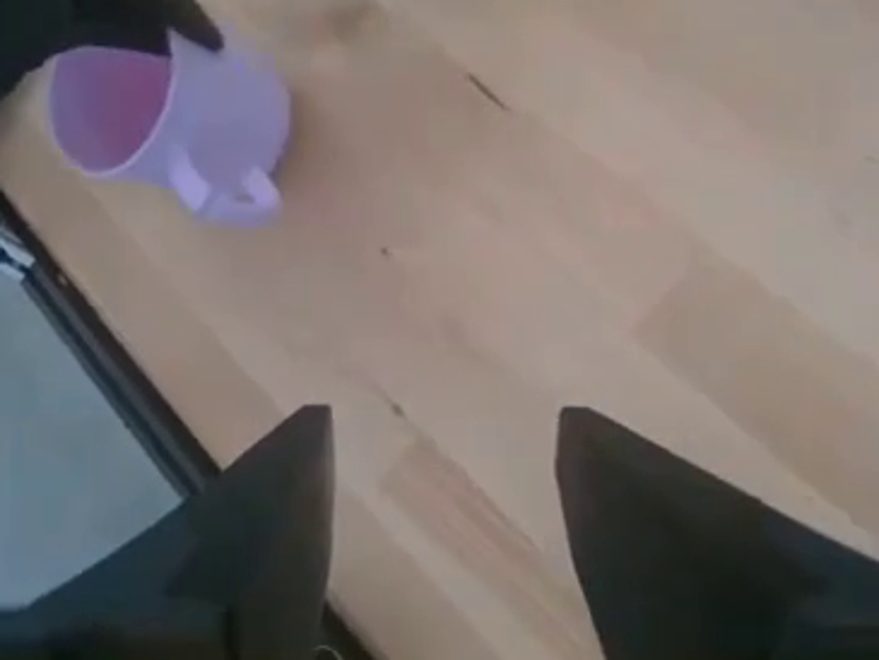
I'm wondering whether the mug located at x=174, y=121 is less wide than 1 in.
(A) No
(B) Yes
A
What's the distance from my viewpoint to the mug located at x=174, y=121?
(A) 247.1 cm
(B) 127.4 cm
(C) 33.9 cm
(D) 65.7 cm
C
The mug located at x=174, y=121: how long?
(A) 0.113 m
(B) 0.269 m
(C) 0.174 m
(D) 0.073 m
A
